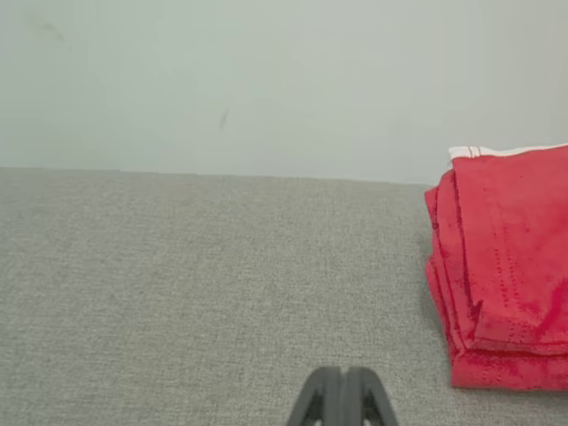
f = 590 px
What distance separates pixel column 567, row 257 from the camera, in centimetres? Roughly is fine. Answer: about 22 centimetres
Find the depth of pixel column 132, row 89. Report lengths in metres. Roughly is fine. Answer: about 0.63 metres
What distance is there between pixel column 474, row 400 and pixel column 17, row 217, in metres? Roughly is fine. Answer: about 0.28 metres
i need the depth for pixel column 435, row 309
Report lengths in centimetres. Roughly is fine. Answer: about 27 centimetres
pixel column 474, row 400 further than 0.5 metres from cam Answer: no
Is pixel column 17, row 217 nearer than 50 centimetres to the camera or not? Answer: yes
